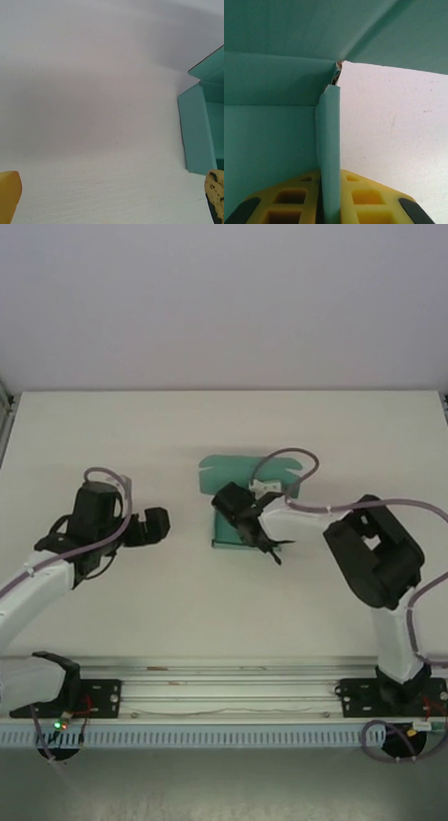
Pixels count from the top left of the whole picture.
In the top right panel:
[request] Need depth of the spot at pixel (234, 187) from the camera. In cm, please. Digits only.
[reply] 8.5
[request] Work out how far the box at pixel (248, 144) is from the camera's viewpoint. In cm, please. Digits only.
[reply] 8.9
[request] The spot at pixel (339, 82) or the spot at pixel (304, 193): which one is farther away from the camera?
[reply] spot at pixel (339, 82)
